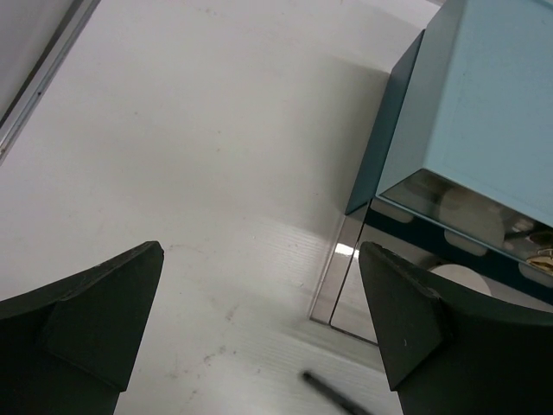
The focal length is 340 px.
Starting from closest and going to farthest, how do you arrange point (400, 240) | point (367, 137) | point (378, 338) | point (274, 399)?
point (378, 338) < point (274, 399) < point (400, 240) < point (367, 137)

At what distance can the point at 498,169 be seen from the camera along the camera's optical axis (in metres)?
0.27

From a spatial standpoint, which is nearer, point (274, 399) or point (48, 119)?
point (274, 399)

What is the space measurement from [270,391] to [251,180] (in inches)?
9.02

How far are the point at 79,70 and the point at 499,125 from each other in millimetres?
448

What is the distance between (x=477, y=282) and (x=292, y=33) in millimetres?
398

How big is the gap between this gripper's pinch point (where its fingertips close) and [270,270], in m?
0.23

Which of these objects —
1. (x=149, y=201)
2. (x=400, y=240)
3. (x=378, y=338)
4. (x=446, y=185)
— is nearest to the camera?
(x=378, y=338)

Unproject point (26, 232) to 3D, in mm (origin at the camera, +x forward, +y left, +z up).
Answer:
(342, 258, -20)

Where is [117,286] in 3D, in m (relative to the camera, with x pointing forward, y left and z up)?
(0.105, 0.050, -0.023)

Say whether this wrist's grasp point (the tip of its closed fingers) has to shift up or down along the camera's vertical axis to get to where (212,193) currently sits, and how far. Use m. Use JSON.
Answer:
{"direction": "up", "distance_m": 0.038}

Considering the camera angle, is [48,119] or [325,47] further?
[325,47]

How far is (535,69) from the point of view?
30.5cm

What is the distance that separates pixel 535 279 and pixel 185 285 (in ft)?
1.43

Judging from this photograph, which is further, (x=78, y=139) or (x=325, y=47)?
(x=325, y=47)

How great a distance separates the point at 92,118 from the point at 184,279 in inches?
8.38

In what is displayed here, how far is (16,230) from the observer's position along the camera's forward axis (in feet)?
1.12

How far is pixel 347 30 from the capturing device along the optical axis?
0.48m

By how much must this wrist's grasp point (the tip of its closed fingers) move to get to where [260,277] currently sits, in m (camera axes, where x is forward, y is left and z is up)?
(0.223, 0.014, -0.055)

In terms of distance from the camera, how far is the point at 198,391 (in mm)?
333

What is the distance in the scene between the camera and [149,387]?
0.33 metres

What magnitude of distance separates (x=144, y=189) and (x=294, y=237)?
0.577 feet

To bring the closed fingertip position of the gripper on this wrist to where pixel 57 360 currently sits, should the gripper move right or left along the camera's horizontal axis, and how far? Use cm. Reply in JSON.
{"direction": "left", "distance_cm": 4.5}

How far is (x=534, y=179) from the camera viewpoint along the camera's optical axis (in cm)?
27.4

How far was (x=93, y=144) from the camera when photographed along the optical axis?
37.7 centimetres

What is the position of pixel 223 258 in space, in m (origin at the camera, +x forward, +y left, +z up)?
(0.370, 0.061, -0.051)

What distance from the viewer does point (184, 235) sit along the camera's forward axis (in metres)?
0.37
